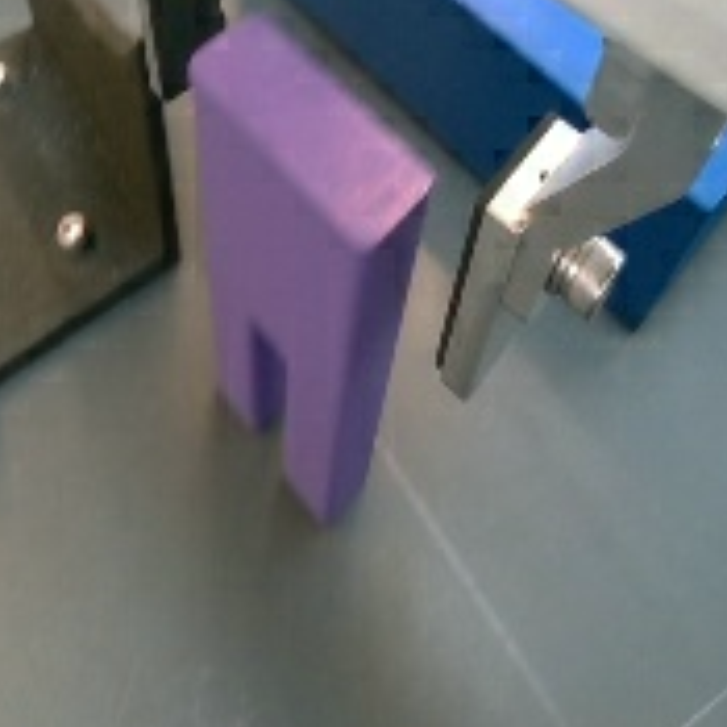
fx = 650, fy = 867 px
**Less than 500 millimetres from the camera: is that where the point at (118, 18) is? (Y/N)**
Y

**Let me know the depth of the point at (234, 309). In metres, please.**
Around 0.17 metres.

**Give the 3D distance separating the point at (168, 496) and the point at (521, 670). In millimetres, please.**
Roughly 109 millimetres in a straight line.

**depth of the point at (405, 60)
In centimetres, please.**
Around 26 centimetres.

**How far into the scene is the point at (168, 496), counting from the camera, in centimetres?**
Close to 20 centimetres.

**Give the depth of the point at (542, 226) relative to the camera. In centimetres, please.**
11 centimetres, roughly.

